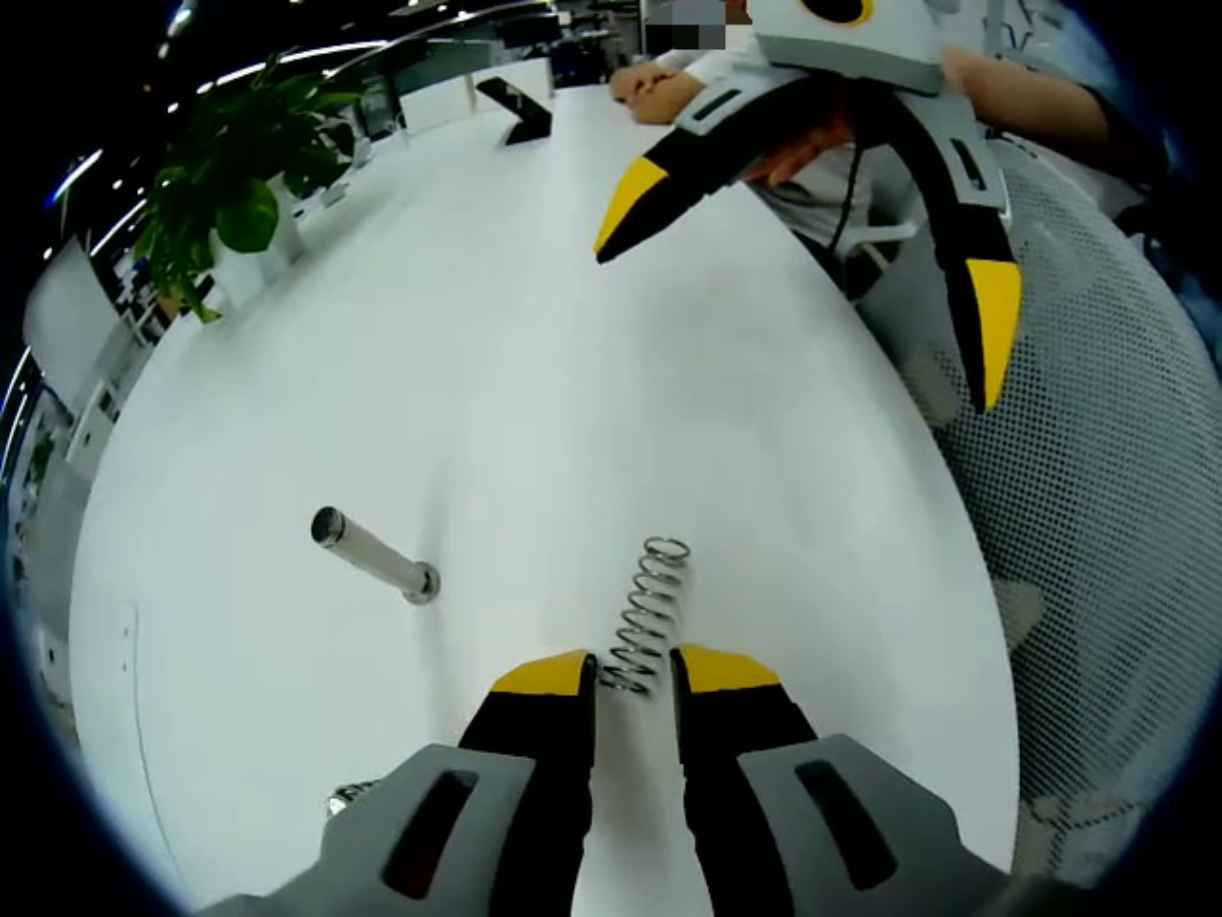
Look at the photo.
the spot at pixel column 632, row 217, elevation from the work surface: 7 cm
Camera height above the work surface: 14 cm
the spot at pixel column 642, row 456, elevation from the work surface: 0 cm
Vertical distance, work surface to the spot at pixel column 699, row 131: 10 cm
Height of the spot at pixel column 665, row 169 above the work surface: 9 cm
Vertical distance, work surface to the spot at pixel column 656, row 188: 8 cm
